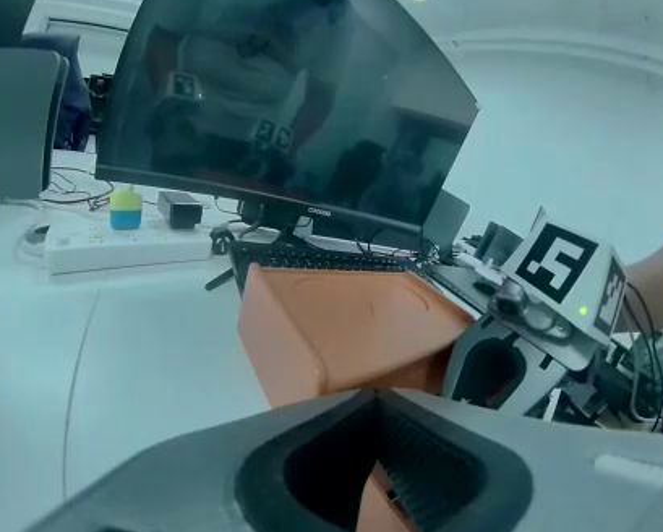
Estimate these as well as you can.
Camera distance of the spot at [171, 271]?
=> approx. 0.30 m
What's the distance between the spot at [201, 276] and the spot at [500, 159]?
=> approx. 2.74 m
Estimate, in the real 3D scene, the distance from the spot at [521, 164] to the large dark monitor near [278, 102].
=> approx. 2.56 m
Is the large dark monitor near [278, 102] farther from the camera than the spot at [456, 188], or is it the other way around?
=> the spot at [456, 188]
